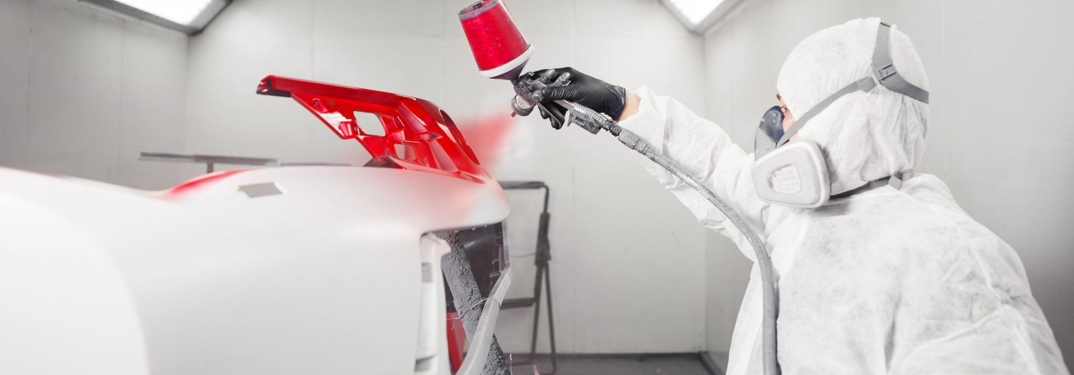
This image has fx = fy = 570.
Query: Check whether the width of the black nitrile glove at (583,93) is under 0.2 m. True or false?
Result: true
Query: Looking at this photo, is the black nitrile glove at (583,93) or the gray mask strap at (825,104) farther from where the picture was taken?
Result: the black nitrile glove
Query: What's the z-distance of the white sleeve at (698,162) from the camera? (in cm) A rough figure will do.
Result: 102 cm
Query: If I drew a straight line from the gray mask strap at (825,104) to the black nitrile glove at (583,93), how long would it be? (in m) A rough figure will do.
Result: 0.38 m
